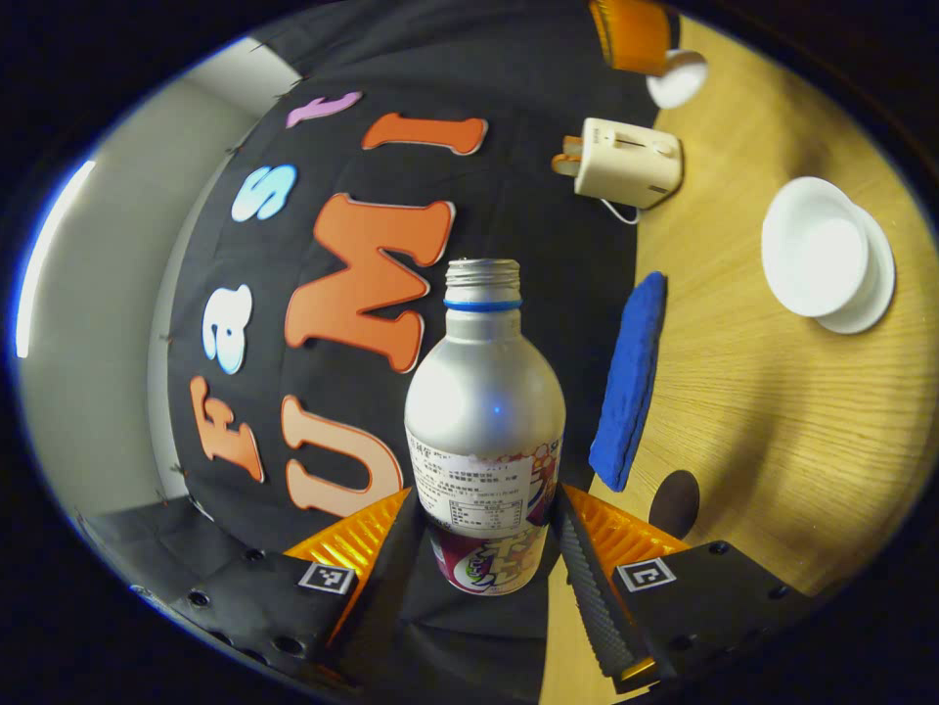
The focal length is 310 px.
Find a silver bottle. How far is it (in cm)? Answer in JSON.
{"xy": [483, 412], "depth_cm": 9.1}
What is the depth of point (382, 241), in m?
0.53
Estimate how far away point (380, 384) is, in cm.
52.2
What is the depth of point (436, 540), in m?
0.12
